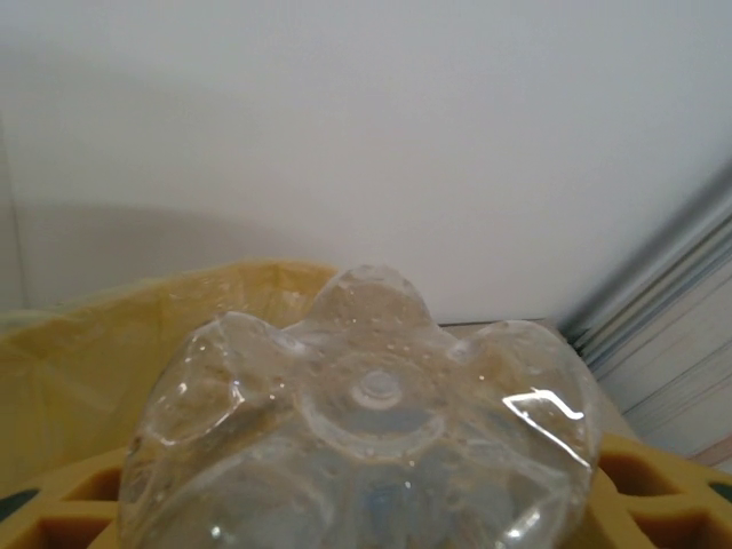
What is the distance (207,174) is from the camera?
1.367ft

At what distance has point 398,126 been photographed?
1.468 feet

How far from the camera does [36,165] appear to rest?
359mm

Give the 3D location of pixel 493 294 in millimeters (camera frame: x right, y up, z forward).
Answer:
(225, -39, 759)

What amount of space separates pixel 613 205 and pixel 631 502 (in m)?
0.73

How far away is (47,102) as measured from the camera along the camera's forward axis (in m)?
0.33

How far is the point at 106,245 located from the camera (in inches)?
17.18

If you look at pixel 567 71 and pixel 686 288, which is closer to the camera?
pixel 567 71

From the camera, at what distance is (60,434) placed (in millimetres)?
220

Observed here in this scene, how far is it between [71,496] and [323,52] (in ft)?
1.22

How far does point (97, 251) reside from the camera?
437 mm

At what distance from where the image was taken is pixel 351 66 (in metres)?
0.39

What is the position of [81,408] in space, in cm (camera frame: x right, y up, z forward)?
(-14.1, -6.9, 22.2)

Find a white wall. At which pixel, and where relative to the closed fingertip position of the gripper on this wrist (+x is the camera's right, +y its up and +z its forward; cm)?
[343,114], offset (-1.7, 18.1, 32.4)

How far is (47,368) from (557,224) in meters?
0.65

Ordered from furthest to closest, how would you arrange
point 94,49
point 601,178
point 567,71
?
point 601,178, point 567,71, point 94,49

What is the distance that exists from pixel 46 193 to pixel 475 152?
42.6 cm

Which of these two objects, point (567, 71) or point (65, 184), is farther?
point (567, 71)
